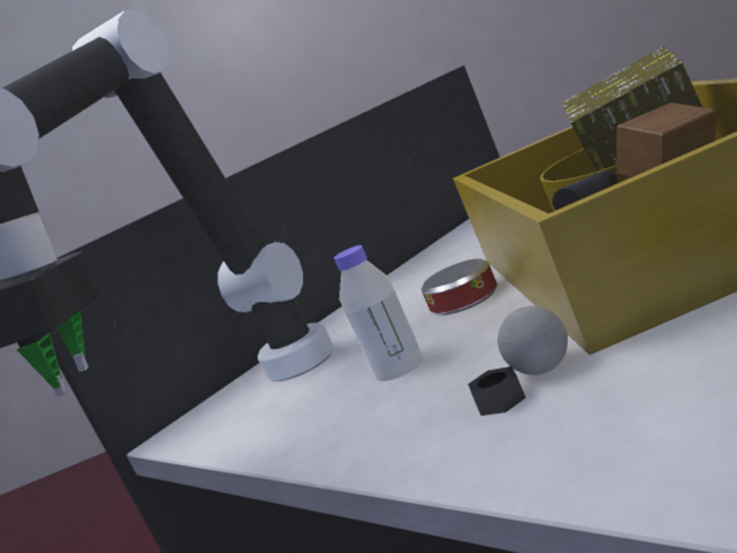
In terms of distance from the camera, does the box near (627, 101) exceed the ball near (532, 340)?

yes

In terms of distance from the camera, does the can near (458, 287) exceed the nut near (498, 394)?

yes

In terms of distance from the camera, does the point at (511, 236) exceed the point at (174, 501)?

no

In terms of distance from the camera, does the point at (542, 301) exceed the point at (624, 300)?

yes

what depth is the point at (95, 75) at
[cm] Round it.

75 cm

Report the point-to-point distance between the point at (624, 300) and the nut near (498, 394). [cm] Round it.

13 cm

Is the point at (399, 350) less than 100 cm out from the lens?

yes

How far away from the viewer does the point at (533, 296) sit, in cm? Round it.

79 cm

